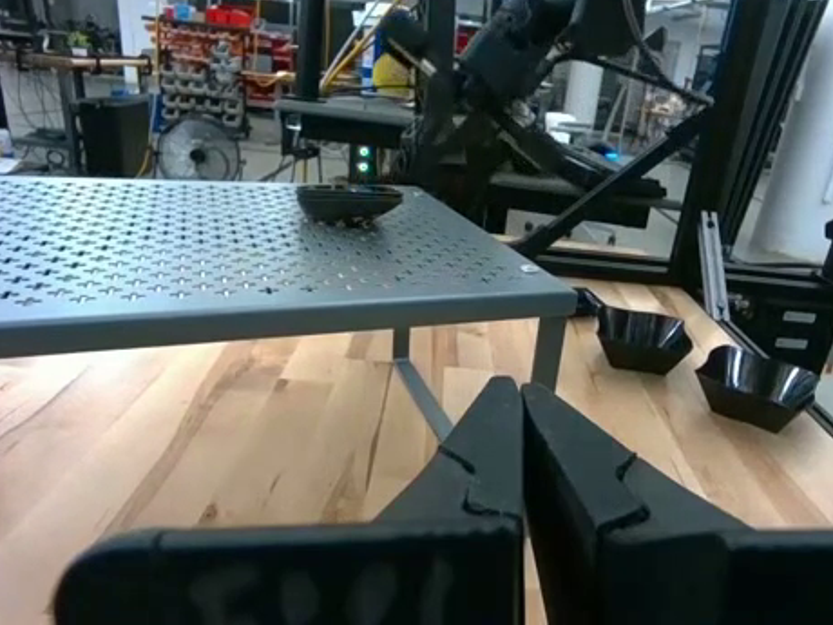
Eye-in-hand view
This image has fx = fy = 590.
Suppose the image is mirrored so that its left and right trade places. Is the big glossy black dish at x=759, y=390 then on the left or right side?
Left.
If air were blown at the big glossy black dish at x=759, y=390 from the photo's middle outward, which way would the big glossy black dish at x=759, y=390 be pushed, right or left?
Right.
